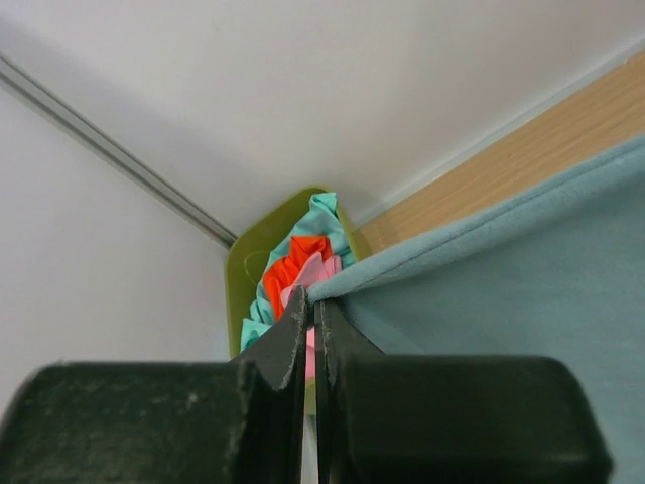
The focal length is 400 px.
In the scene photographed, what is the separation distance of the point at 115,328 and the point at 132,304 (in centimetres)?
5.2

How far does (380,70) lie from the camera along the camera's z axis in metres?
0.676

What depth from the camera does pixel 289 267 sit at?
746 mm

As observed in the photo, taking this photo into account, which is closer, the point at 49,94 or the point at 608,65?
the point at 49,94

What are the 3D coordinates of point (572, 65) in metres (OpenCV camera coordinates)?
(0.480, -0.345, 0.753)

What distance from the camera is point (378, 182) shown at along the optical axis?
33.33 inches

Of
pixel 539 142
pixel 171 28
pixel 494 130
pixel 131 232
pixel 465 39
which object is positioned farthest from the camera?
pixel 494 130

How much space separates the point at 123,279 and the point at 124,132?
0.853ft

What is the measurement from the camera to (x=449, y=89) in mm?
731

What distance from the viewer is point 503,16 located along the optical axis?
658 millimetres

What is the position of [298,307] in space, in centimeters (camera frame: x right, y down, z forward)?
(-0.7, 1.9, 11.8)

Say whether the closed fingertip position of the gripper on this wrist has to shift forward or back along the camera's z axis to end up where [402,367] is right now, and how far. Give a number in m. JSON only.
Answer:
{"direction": "back", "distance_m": 0.115}

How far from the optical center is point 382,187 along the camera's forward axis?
86.1 centimetres

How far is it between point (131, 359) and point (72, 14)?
463 millimetres

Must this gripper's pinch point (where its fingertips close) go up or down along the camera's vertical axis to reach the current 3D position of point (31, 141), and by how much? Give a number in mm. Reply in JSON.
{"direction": "up", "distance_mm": 157}

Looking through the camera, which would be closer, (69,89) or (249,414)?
(249,414)

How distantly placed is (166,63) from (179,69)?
2.0 centimetres

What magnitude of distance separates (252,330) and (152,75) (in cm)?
43.3

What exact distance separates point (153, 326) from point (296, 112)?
0.421 meters

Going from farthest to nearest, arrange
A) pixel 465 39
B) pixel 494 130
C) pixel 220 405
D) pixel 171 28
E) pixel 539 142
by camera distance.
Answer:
pixel 494 130 > pixel 539 142 > pixel 465 39 > pixel 171 28 > pixel 220 405

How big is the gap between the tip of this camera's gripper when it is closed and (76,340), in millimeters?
407

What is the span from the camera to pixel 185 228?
0.751m

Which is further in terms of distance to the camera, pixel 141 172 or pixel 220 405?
pixel 141 172

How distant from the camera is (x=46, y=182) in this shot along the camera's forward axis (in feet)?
1.697

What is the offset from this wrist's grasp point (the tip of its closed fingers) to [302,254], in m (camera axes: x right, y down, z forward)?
(-0.035, 0.001, 0.589)

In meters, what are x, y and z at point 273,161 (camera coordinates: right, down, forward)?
(-0.095, -0.157, 0.755)

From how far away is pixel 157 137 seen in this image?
0.669 metres
